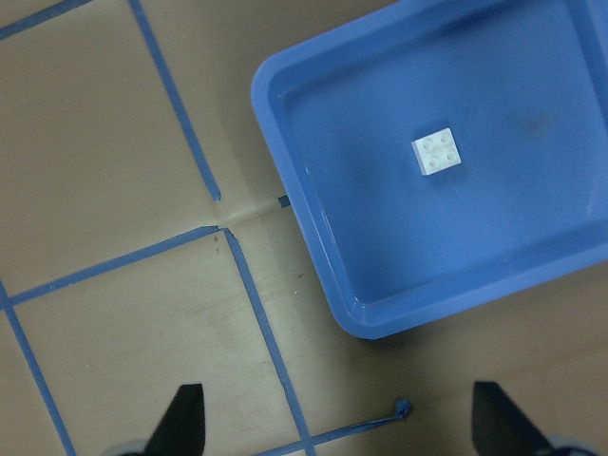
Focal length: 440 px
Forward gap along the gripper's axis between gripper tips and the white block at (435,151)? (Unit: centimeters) 24.4 centimeters
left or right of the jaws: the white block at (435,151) right
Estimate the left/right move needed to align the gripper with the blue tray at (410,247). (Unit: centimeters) right 8.5 centimeters
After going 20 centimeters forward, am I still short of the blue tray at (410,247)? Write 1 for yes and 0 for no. 1
